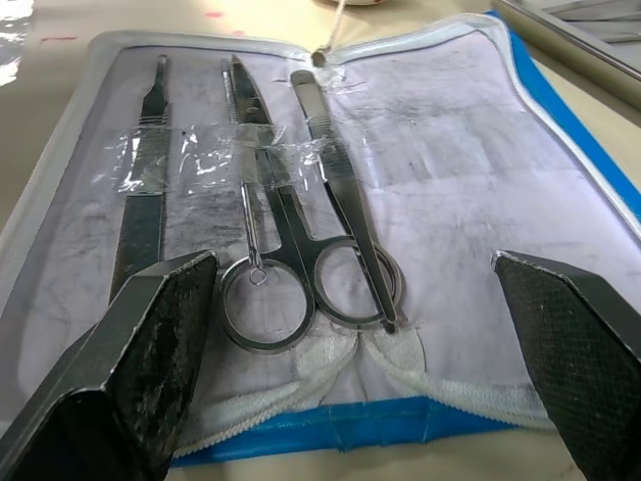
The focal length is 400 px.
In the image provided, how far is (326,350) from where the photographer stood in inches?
3.47

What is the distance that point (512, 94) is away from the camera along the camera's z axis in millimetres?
148

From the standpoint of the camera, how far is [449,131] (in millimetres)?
135

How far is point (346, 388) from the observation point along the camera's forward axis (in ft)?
0.276

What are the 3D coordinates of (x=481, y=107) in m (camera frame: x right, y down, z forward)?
(0.059, -0.048, 0.145)

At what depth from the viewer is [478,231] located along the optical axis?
0.360ft

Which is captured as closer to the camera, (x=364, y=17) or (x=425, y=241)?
(x=425, y=241)

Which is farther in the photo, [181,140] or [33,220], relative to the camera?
[181,140]

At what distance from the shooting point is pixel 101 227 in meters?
0.104

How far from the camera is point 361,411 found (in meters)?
0.082

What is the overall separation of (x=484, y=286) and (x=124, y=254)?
0.294ft

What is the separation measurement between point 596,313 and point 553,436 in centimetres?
3.2

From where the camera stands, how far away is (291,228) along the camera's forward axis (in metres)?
0.108

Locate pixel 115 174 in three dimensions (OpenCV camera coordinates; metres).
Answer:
(-0.060, -0.019, 0.116)

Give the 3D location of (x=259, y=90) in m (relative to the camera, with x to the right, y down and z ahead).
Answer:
(-0.023, -0.056, 0.148)

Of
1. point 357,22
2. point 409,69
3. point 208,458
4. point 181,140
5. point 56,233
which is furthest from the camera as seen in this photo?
point 357,22

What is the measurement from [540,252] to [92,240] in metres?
0.118

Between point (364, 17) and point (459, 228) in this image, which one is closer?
point (459, 228)

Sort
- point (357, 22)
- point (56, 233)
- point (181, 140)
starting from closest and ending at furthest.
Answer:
point (56, 233) < point (181, 140) < point (357, 22)

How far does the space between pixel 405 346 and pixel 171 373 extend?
50 mm

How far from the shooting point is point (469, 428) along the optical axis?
0.080 m

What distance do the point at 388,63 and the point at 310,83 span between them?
0.037 m

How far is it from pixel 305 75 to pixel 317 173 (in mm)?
53
